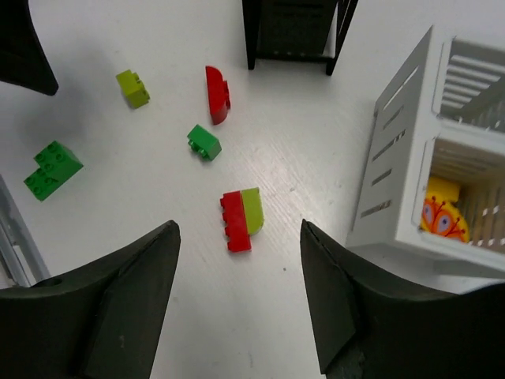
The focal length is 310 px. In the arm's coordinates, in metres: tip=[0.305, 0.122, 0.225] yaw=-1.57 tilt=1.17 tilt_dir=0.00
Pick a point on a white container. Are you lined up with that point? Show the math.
White container: pixel (463, 79)
Going straight down, the gripper lands at: (245, 259)
Error right in the image ≈ 0.207 m
Error up in the image ≈ 0.163 m
Image right, in the arm's axes = (cos(yaw), sin(yaw)) = (cos(-1.57), sin(-1.57)) = (0.001, -1.000)
Image up, in the arm's axes = (-sin(yaw), cos(yaw)) = (1.000, 0.001)
Move = error right × image right + error up × image up = 0.207 × (0.001, -1.000) + 0.163 × (1.000, 0.001) = (0.163, -0.207) m
Target = tip + move = (0.305, 0.122) + (0.163, -0.207) = (0.468, -0.085) m
Distance to move = √(0.163² + (-0.207)²) = 0.263 m
Lined up (within 0.02 m)? 0.263 ≥ 0.02, so no
